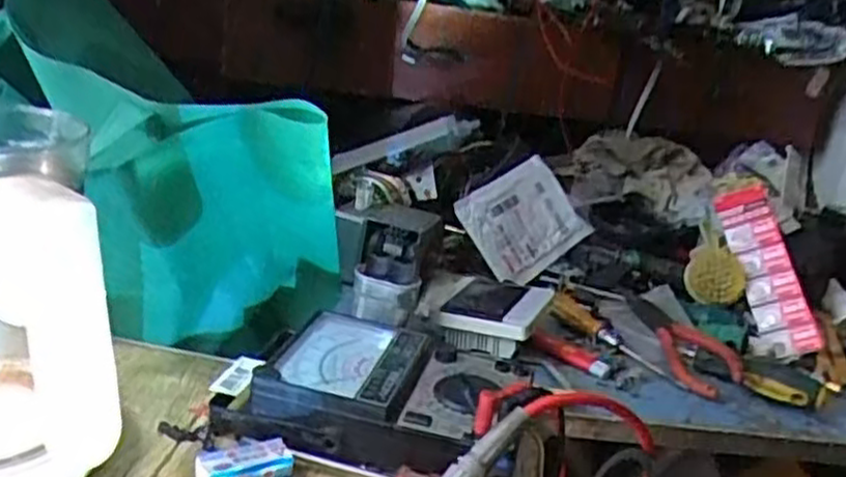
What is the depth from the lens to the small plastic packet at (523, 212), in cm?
84.3
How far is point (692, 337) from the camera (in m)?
0.713
